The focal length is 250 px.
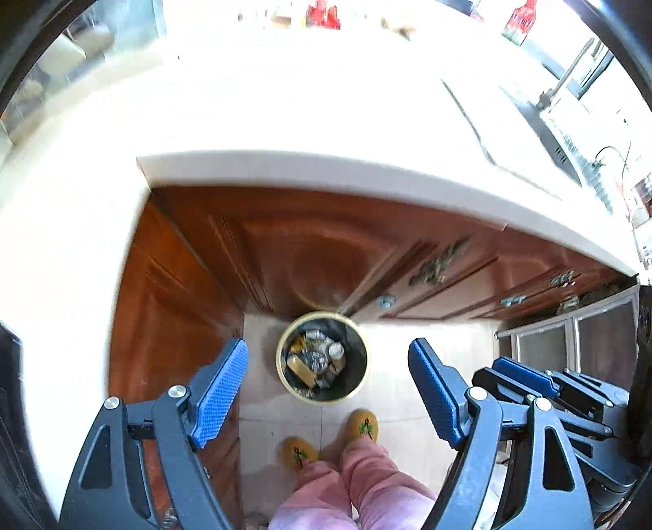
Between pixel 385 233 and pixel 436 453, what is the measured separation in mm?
983

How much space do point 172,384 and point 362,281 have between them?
33.6cm

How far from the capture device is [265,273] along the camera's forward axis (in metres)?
0.427

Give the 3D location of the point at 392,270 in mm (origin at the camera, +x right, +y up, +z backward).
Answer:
(99, 9, -361)

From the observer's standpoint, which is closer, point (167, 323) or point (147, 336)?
point (147, 336)

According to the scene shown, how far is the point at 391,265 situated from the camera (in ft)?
1.126

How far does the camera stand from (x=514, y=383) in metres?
0.111

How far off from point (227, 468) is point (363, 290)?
598 millimetres

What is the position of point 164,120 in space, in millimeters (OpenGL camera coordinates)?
(-135, 132, -149)

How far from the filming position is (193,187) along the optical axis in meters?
0.190

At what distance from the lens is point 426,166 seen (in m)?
0.162

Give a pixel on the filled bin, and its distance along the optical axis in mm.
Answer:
[322,357], 788 mm

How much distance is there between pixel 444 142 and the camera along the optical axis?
0.178 metres

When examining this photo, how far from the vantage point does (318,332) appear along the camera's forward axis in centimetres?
80.8

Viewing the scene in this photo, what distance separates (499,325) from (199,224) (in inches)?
49.16

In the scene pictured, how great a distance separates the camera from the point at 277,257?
35.2cm

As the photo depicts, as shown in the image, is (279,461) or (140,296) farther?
(279,461)

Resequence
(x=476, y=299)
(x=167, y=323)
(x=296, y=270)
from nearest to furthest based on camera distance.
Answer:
(x=167, y=323)
(x=296, y=270)
(x=476, y=299)
